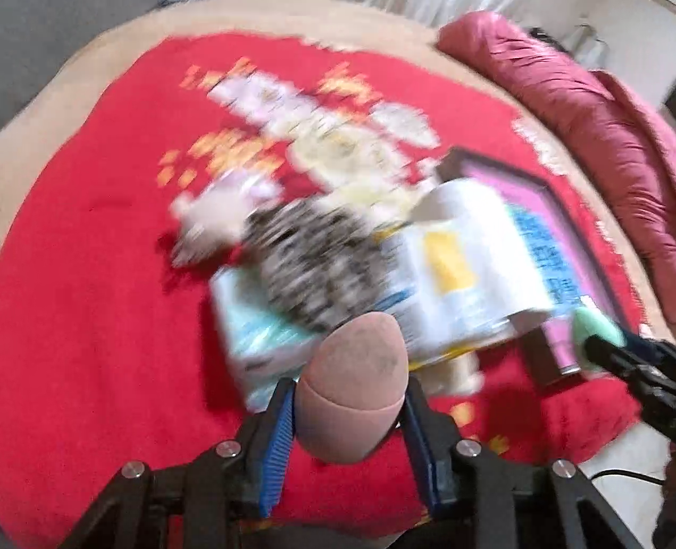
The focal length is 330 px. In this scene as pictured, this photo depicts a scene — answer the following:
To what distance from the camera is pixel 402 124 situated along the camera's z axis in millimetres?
457

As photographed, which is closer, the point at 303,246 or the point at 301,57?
the point at 303,246

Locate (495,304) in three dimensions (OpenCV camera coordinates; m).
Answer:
(0.105, 0.019, 0.200)

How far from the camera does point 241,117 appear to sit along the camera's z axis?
353 mm

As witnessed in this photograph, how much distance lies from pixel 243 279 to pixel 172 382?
0.079m

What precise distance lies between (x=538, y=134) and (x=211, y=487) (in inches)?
40.16

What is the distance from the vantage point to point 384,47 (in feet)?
2.474

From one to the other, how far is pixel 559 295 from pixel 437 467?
355 millimetres

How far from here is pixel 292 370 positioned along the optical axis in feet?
0.576

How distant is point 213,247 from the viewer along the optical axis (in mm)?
205

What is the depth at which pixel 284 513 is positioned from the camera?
0.161 meters

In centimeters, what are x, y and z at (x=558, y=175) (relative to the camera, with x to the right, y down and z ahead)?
(47.7, -22.8, 57.2)

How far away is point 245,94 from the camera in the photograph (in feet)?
1.284

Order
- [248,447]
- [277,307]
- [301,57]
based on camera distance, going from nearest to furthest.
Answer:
[248,447] < [277,307] < [301,57]

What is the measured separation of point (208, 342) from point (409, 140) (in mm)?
381

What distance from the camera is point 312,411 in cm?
9.6

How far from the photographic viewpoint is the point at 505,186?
42.7 centimetres

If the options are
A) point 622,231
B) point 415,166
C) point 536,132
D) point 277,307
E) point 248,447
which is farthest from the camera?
point 536,132

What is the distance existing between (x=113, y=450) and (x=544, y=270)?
0.453 metres

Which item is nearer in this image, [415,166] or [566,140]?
[415,166]

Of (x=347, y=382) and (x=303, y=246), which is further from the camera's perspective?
(x=303, y=246)

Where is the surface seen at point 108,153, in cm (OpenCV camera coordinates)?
(-23.5, -12.9, 25.7)

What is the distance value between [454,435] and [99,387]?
199 millimetres
